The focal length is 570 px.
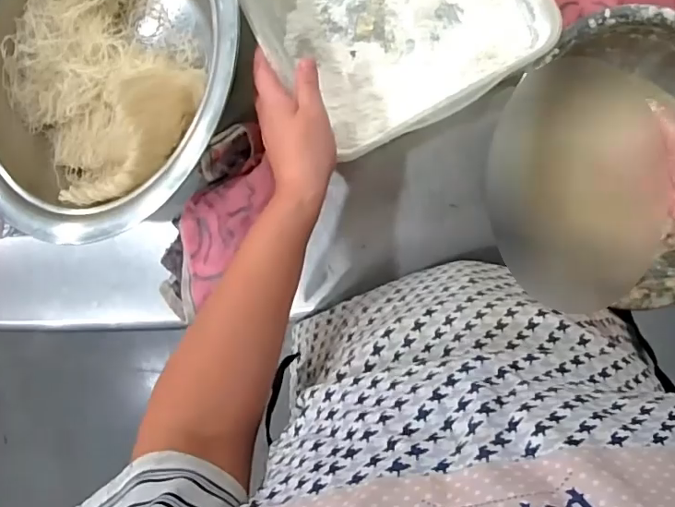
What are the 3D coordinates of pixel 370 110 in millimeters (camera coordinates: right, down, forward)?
(31, -138, 542)

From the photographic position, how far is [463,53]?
20.73 inches

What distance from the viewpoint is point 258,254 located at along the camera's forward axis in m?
0.412

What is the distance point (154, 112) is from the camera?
1.584 ft

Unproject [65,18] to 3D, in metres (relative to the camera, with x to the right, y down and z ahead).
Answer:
(-0.306, -0.228, 0.521)

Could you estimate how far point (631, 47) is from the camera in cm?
48.8

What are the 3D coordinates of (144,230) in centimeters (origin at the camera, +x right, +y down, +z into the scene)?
(-21.5, -1.8, 60.1)

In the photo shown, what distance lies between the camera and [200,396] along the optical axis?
14.17 inches

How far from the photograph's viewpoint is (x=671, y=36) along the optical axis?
447 mm

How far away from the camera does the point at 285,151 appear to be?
0.449m

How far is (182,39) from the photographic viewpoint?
55.8 centimetres

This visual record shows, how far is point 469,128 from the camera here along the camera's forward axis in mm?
558
